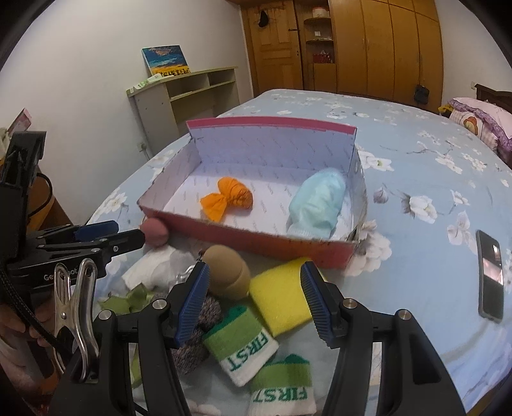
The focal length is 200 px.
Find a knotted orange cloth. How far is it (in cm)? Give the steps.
Position in the image: (229, 198)
Edges: (201, 208), (247, 188)
Size in the image = sqrt((247 - 201)^2 + (208 - 188)^2) = 50 px
True size ≈ 6.4 cm
Depth = focal length * true size / size in the image = 200 * 6.4 / 50 = 25.6 cm
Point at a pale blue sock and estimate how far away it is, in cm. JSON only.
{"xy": [317, 202], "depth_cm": 21.7}
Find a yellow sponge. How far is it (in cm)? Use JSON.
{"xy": [282, 298], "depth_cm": 15.9}
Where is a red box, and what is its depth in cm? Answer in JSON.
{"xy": [256, 238], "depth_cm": 18.8}
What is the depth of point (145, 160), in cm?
142.2
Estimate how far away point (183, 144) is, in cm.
50.0
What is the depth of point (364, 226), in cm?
21.7
